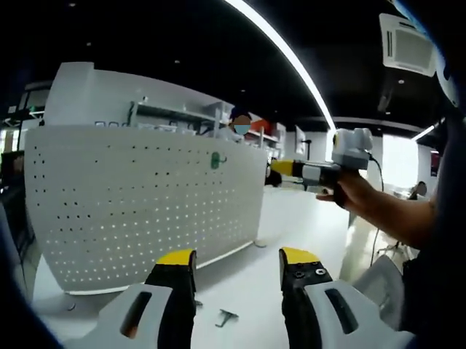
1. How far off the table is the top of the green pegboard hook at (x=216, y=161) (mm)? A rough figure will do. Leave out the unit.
330
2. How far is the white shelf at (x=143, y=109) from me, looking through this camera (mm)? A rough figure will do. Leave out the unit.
1895
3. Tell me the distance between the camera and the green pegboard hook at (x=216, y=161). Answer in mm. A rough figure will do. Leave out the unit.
400
